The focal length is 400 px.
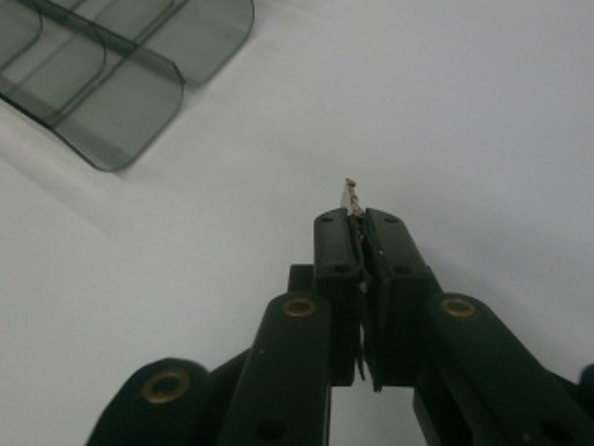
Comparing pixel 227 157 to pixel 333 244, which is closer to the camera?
pixel 333 244

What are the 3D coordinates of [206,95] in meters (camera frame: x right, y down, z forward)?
(-0.048, -0.068, 0.217)

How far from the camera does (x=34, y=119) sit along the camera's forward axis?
0.727ft

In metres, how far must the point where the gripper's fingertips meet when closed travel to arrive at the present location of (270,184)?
0.087

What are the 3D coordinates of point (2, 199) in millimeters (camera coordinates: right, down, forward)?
(-148, -12, 208)

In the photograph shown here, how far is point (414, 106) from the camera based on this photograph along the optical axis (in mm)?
197

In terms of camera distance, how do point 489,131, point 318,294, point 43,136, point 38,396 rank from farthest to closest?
1. point 43,136
2. point 489,131
3. point 38,396
4. point 318,294

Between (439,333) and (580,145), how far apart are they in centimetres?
16.1

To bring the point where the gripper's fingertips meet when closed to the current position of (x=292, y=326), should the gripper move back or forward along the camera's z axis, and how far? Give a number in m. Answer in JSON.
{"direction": "back", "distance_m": 0.043}

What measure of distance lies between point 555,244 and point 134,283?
180 millimetres

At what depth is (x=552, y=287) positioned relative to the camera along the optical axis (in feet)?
0.505

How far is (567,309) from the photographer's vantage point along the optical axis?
15.0 cm

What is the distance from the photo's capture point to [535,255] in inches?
6.28

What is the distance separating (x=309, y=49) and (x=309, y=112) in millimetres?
43

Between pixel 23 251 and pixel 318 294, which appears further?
pixel 23 251

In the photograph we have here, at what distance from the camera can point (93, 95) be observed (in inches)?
9.00

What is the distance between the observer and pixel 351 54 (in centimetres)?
21.6

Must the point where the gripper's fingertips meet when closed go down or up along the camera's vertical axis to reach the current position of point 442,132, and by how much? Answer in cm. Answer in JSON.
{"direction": "up", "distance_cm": 5.1}

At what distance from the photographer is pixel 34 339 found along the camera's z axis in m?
0.175

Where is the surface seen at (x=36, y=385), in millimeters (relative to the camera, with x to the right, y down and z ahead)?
(-106, 66, 167)

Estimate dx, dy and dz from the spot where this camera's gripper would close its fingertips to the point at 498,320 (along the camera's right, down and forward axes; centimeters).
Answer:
(2.1, 0.8, -4.4)

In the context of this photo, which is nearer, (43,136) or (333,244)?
(333,244)

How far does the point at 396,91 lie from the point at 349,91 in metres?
0.023

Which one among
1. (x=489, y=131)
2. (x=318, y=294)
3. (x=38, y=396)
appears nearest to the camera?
(x=318, y=294)

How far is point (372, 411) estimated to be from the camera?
145 millimetres

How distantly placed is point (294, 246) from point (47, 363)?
0.113 meters

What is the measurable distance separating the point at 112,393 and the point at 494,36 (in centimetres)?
24.8
